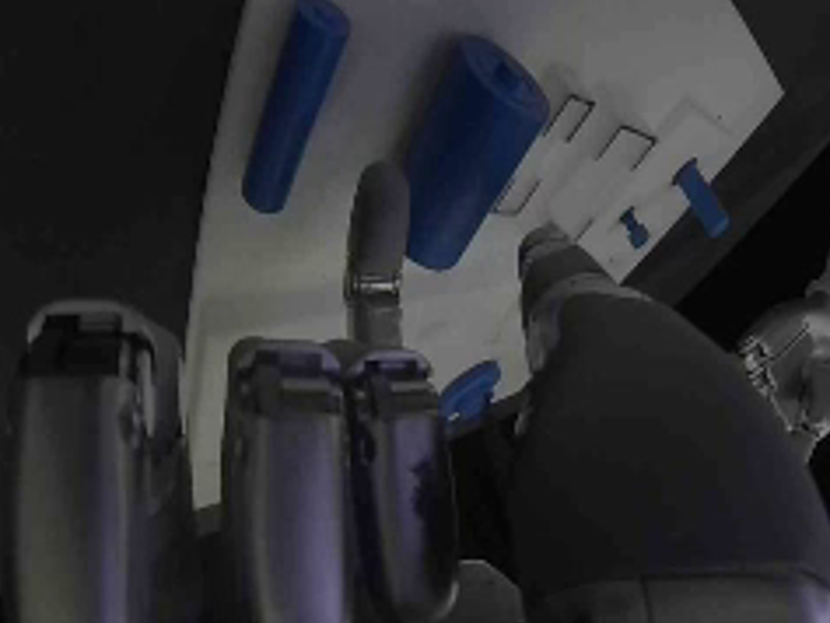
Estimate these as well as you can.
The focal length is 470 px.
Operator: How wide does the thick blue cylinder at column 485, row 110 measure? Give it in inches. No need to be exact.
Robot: Somewhere near 1 in.
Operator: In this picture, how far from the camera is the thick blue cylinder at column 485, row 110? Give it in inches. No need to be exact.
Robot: That's 5 in.
